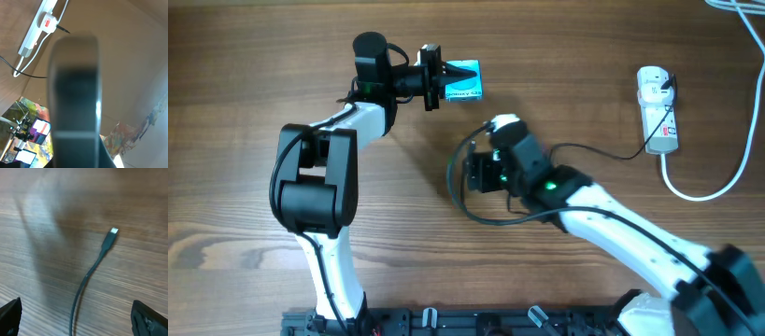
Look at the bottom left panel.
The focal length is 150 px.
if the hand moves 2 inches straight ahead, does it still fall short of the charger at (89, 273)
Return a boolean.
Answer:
True
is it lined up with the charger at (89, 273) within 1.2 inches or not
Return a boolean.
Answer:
False
